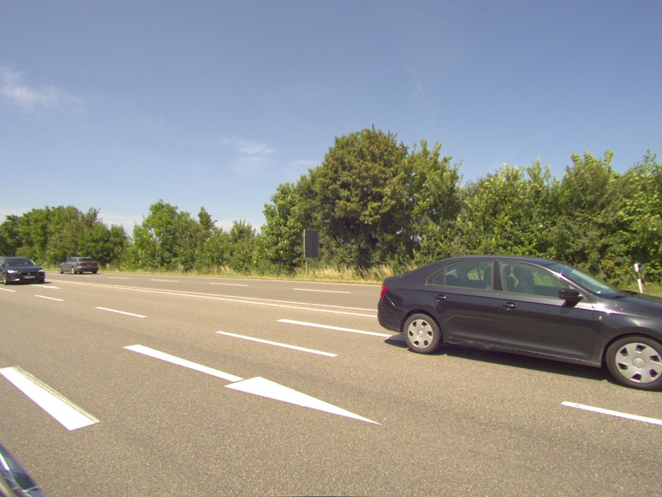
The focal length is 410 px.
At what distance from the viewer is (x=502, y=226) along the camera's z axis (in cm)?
2028

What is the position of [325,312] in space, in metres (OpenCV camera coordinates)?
(-0.15, 1.58, 10.52)

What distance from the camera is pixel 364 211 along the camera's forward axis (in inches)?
974

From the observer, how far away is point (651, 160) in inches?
724

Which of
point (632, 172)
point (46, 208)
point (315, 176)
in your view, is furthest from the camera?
point (46, 208)

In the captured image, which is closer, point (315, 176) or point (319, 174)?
point (319, 174)

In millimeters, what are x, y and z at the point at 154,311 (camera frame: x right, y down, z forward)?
(-4780, 1659, 11088)

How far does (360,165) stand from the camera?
23.5 meters

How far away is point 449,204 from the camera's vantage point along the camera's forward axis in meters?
22.1

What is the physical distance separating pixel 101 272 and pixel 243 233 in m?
12.0

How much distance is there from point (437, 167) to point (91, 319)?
19667 mm

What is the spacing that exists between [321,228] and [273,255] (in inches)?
157

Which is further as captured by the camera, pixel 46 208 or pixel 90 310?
pixel 46 208

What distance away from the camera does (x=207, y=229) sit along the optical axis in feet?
135

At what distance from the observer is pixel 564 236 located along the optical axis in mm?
17943

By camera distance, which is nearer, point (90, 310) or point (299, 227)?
point (90, 310)

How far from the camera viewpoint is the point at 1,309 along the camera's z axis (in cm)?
1199

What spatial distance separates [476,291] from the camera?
5.62 metres

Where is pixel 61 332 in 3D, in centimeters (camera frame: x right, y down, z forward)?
(-531, 161, 807)

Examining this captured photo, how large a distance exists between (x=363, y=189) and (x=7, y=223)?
8145 centimetres

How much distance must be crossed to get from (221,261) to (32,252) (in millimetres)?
46182

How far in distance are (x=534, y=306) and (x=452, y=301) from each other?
107 cm

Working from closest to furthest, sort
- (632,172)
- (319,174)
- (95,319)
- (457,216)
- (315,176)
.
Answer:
(95,319)
(632,172)
(457,216)
(319,174)
(315,176)
